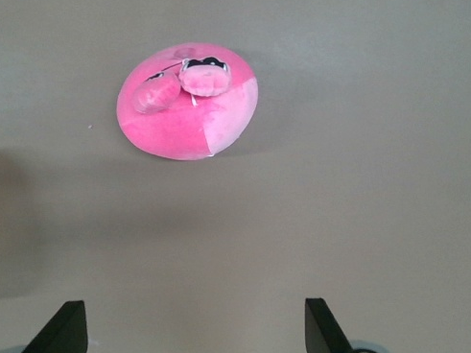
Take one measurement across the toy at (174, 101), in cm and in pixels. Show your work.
Real size ~ 18.2 cm
Edge pixels: (117, 101), (256, 101)
Size in the image = 256 - 117 = 139 px
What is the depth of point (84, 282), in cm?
63.0
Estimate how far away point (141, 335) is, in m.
0.647
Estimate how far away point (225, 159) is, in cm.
58.7
